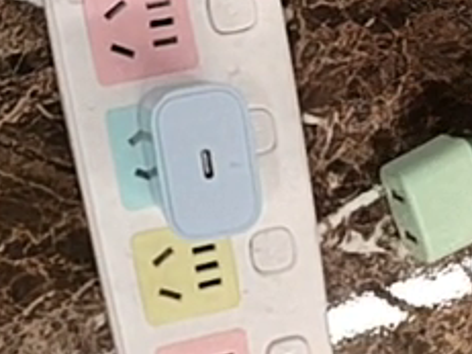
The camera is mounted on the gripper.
(1) With a dark bar growing down from the image's top, would the green plug at pixel <448, 189> stay uncovered longer than the blue-grey plug at pixel <199, 123>?
Solution: Yes.
(2) If the green plug at pixel <448, 189> were nudged slightly to the left in the image, would the gap between it and the blue-grey plug at pixel <199, 123> in the photo shrink?
Solution: Yes.
(3) To make the blue-grey plug at pixel <199, 123> bump the green plug at pixel <448, 189> by a sideways shove, should the shove go rightward or leftward, as the camera sees it?
Solution: Rightward.
